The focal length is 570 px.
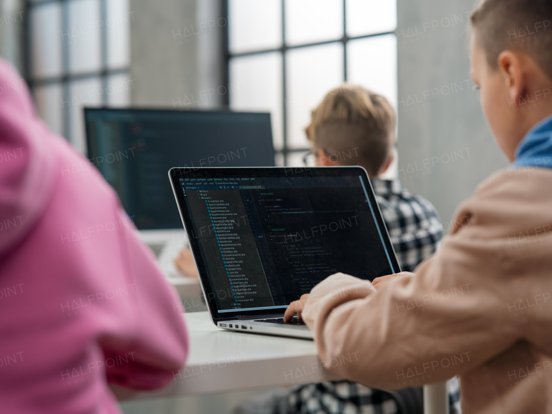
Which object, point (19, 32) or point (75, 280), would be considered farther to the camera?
point (19, 32)

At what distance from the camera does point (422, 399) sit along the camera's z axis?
3.52ft

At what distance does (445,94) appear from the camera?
2172 mm

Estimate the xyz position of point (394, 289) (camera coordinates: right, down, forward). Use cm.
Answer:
(14, 9, 65)

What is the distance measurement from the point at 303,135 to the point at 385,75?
58 cm

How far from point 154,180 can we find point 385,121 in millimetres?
732

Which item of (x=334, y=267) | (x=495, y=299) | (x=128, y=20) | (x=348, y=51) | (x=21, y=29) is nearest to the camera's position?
(x=495, y=299)

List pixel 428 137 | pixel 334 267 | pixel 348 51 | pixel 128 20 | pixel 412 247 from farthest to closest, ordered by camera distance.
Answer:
pixel 128 20
pixel 348 51
pixel 428 137
pixel 412 247
pixel 334 267

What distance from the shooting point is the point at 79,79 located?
4064 millimetres

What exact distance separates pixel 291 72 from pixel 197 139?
1.38 m

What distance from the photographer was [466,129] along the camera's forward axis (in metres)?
2.12

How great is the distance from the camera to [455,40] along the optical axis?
2133 millimetres

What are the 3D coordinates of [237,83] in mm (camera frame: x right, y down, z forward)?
(-221, -715, 3289)

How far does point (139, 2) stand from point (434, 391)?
2924mm

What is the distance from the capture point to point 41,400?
0.43 m

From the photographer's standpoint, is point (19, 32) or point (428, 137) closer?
point (428, 137)

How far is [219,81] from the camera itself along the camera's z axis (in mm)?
3312

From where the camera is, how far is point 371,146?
1.60m

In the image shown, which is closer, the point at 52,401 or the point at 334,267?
the point at 52,401

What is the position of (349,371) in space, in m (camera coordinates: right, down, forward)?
(0.09, 0.19, 0.66)

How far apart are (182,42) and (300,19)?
0.68 m

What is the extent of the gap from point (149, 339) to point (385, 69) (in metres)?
2.29

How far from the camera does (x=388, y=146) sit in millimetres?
1631
